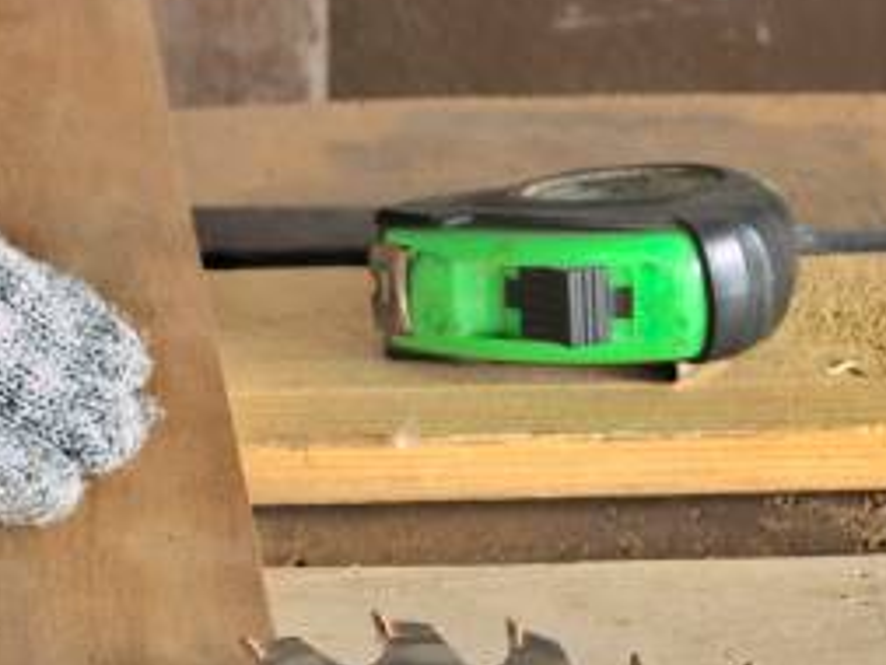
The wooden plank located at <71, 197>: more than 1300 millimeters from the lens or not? nope
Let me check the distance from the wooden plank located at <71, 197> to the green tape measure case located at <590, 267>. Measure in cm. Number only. 12
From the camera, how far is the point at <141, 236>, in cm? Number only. 86
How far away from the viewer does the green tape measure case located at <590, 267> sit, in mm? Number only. 823
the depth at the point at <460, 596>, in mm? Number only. 798
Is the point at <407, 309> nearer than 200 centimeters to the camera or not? yep
